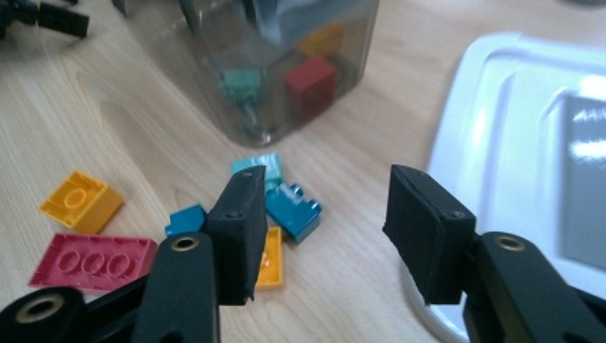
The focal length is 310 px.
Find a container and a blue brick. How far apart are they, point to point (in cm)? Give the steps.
Container: pixel (262, 59), depth ≈ 15.6 cm
Blue brick: pixel (293, 212), depth ≈ 18.2 cm
Gap across the image ≈ 8.2 cm
Depth gap = 18.2 - 15.6 = 2.6 cm
Straight-line distance = √(gap across the image² + depth gap²) = √(8.2² + 2.6²) = 8.6 cm
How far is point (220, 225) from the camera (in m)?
0.071
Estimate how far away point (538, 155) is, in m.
0.191
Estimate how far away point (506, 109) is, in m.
0.213
